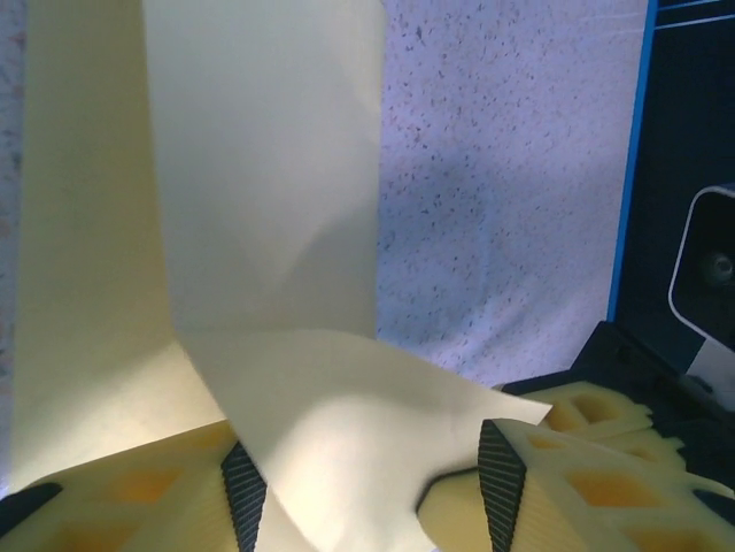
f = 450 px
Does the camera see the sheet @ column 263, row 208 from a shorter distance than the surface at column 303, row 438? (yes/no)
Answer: no
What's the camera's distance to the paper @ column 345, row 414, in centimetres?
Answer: about 11.3 cm
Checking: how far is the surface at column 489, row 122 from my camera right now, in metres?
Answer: about 0.222 m
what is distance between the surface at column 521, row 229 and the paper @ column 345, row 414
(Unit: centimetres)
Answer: about 20.5 cm
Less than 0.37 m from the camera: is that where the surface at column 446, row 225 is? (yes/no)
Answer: yes
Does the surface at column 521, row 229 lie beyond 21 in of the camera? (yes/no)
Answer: no
